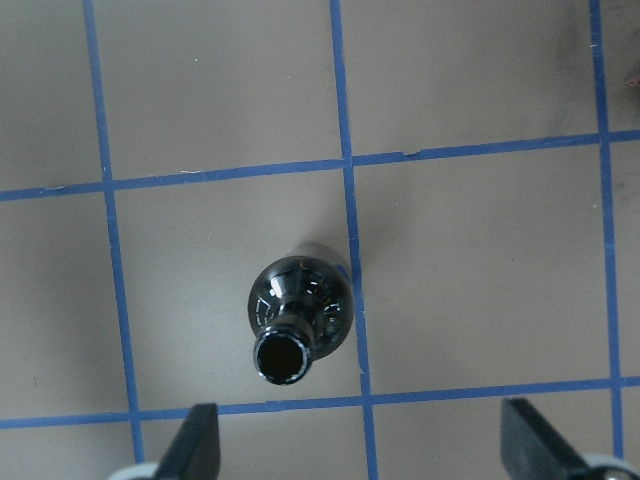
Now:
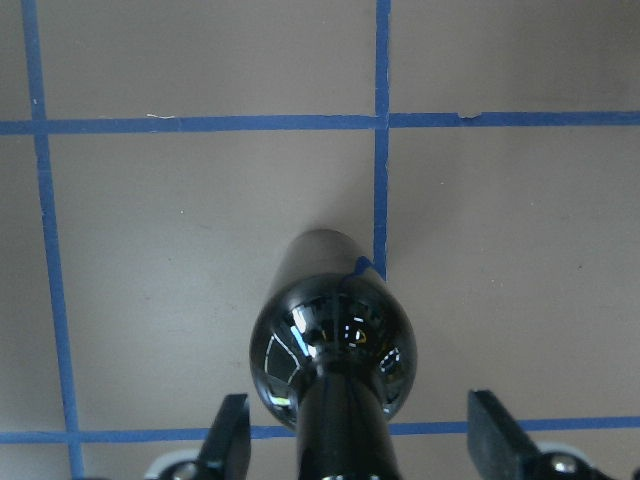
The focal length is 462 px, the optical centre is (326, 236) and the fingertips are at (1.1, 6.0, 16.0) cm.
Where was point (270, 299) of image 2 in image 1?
[257, 277]
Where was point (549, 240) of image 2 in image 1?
[485, 240]
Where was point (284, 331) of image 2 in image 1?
[265, 294]
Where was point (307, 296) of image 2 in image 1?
[281, 270]
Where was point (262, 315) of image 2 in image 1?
[253, 288]
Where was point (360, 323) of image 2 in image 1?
[315, 285]
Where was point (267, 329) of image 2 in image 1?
[256, 296]
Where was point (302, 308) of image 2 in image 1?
[277, 277]
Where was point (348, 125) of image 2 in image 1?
[323, 167]
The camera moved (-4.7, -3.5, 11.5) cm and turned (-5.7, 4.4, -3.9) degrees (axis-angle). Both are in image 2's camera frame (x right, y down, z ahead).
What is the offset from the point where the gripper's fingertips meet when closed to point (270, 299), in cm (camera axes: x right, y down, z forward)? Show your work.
In image 1: (257, 277)
Lens distortion: small
Without the rotation = (257, 277) rotated by (5.7, -4.4, 3.9) degrees = (219, 225)
Shift in y = 225 − 299 = -74 px
Pixels from centre = 225 − 236 = -11 px
Depth = (focal length × move down − pixels from centre × move ahead) ÷ shift = (462 × (-3.5) − (-11) × 11.5) ÷ (-74) = (-1617 − (-126.5)) ÷ (-74) = -1490.5 ÷ (-74) = 20.1 cm
Right of the camera = (x − centre x) × depth ÷ focal length = (270 − 326) × 20.1 ÷ 462 = -2.4 cm
Down from the camera = (y − centre y) × depth ÷ focal length = (299 − 236) × 20.1 ÷ 462 = 2.7 cm
Offset = (right, down, depth) − fingertips = (-2.4, 2.7, 20.1) − (1.1, 6.0, 16.0) = (-3.5, -3.3, 4.1) cm
Would the fingertips close on that exact spot? no
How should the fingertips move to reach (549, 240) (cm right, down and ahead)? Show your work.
In image 1: (485, 240)
Lens distortion: small
Without the rotation = (485, 240) rotated by (5.7, -4.4, 3.9) degrees = (448, 204)
Shift in x = 448 − 549 = -101 px
Pixels from centre = 448 − 326 = 122 px
Depth = (focal length × move right − pixels from centre × move ahead) ÷ shift = (462 × (-4.7) − 122 × 11.5) ÷ (-101) = (-2171.4 − 1403) ÷ (-101) = -3574.4 ÷ (-101) = 35.4 cm
Right of the camera = (x − centre x) × depth ÷ focal length = (549 − 326) × 35.4 ÷ 462 = 17.1 cm
Down from the camera = (y − centre y) × depth ÷ focal length = (240 − 236) × 35.4 ÷ 462 = 0.3 cm
Offset = (right, down, depth) − fingertips = (17.1, 0.3, 35.4) − (1.1, 6.0, 16.0) = (16.0, -5.7, 19.4) cm
Would the fingertips close on that exact spot? no
